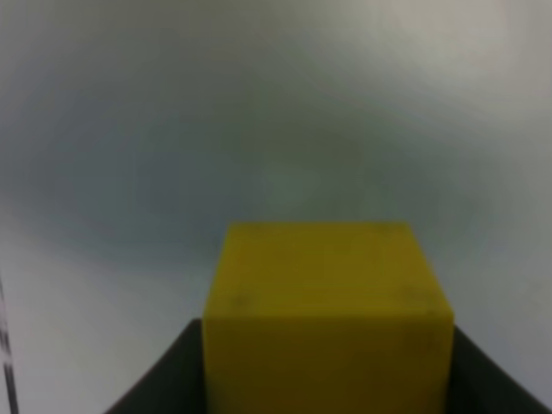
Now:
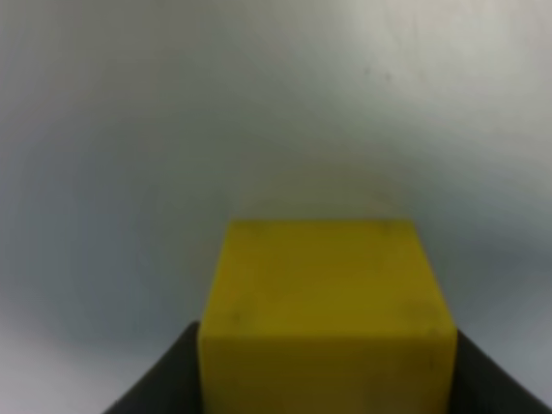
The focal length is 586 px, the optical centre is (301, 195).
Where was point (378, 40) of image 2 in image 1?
out of view
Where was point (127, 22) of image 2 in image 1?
out of view
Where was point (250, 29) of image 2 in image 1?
out of view
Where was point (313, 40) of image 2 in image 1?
out of view
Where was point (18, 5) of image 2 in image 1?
out of view
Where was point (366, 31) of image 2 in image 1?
out of view
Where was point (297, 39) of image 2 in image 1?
out of view
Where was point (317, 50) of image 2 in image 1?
out of view
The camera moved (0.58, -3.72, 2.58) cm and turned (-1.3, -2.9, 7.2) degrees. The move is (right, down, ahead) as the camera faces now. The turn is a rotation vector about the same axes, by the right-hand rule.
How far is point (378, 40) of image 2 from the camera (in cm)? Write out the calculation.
In image 1: out of view, so can't triangulate
Depth by eye: about 11.8 cm
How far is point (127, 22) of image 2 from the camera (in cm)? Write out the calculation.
In image 1: out of view, so can't triangulate
Depth by eye: about 11.8 cm
